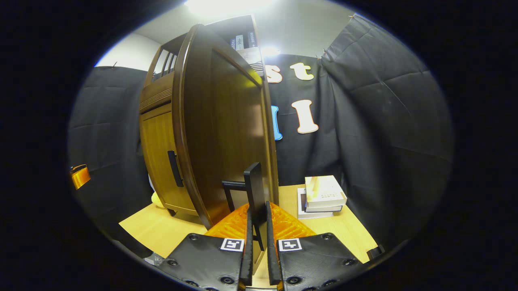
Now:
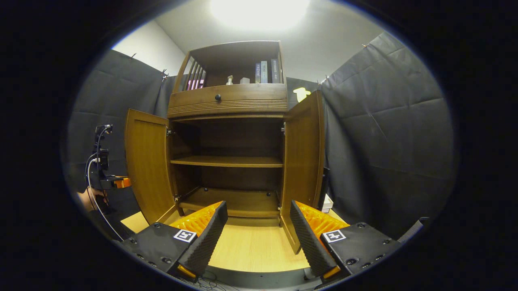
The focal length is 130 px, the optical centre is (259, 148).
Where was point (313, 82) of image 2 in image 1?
[312, 57]
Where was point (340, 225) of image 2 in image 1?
on the gripper
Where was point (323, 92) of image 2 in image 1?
[324, 65]
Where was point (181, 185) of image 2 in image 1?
hidden
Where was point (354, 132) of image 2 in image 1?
[367, 105]
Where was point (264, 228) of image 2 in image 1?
hidden
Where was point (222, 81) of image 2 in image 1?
hidden
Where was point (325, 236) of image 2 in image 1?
on the gripper
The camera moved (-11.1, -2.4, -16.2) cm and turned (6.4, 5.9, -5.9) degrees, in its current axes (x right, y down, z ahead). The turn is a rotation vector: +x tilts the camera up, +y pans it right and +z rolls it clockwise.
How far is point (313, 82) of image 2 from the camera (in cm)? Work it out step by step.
In image 1: (312, 57)
Lens distortion: too large to triangulate
Depth ≈ 137.2 cm
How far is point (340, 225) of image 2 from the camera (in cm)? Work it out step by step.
In image 1: it moves with the camera, so can't triangulate
Depth ≈ 7.4 cm
